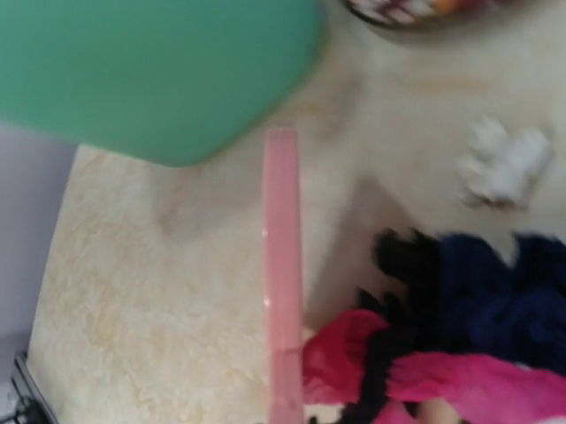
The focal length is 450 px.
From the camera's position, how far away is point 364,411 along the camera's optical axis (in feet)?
0.56

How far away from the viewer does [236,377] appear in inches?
10.79

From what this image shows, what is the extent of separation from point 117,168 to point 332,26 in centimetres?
28.7

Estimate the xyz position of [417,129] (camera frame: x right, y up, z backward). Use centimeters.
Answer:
(7.2, 4.3, -22.6)

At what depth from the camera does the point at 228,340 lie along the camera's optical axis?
0.29m

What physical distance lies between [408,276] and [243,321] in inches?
4.79

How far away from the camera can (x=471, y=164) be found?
200 millimetres

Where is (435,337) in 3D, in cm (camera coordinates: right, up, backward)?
(6.7, -5.4, -18.4)

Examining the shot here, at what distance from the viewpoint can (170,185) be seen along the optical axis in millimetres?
381

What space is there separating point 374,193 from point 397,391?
0.347 ft

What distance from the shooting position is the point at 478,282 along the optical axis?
0.567 ft

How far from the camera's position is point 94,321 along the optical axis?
1.414ft

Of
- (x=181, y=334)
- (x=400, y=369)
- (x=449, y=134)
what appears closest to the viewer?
(x=400, y=369)

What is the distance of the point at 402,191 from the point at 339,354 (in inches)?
3.52

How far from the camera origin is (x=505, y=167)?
0.619 ft

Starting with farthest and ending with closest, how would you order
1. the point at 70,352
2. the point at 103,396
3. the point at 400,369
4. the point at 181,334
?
1. the point at 70,352
2. the point at 103,396
3. the point at 181,334
4. the point at 400,369

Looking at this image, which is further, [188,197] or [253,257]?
[188,197]

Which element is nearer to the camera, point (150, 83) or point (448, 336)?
point (448, 336)

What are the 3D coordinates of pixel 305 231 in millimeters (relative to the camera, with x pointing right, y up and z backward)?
(16, -11, -263)

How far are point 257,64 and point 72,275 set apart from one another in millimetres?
362

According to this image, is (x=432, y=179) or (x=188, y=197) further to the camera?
(x=188, y=197)

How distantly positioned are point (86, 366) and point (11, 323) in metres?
0.26

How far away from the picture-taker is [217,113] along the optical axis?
0.954ft
